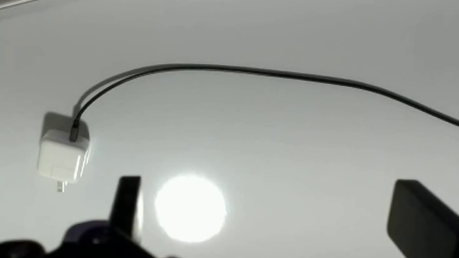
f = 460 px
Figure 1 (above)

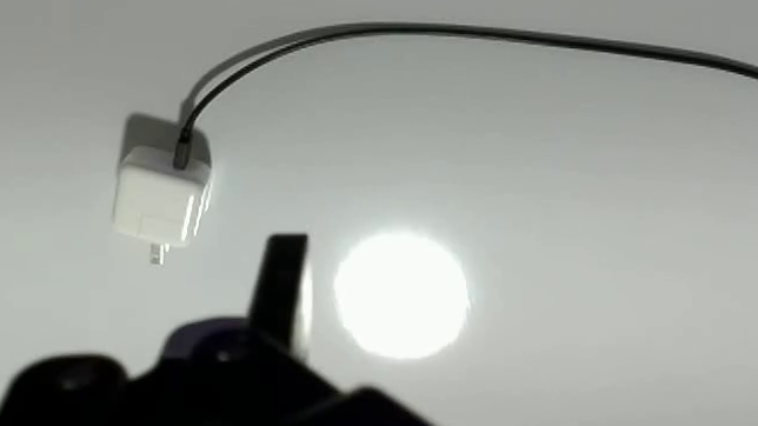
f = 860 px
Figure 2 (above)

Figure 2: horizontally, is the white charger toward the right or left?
left

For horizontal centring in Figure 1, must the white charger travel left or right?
right

